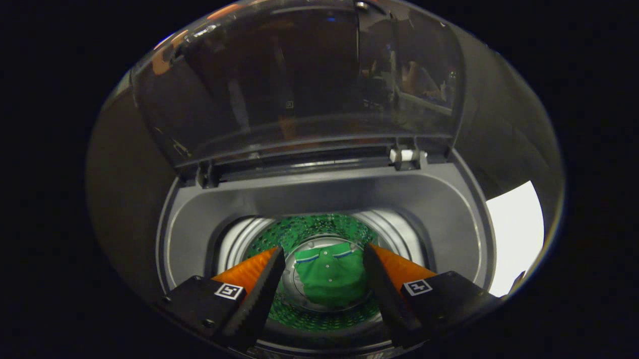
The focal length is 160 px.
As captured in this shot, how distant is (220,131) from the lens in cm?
15.5

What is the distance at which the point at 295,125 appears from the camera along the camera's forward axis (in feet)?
0.516

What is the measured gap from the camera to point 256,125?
0.154 m

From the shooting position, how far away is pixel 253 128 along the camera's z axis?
0.156 metres

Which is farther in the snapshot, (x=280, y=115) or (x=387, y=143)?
(x=387, y=143)

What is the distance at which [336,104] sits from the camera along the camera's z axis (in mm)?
141

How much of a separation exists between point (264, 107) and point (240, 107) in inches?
1.02

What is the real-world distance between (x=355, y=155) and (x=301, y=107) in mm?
88

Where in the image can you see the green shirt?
(328, 277)

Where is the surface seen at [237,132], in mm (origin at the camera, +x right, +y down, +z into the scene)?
(-92, -61, 159)

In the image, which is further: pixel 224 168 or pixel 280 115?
pixel 224 168

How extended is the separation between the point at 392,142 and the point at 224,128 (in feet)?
0.639

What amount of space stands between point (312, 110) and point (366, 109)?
0.054 meters

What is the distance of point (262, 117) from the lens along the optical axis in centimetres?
14.8

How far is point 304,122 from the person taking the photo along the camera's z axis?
6.10 inches

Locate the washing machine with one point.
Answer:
(318, 199)

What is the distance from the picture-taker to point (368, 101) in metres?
0.136

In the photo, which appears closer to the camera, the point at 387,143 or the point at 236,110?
the point at 236,110

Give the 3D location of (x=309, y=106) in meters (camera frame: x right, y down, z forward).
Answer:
(-0.010, -0.080, 0.142)

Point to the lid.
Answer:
(298, 83)
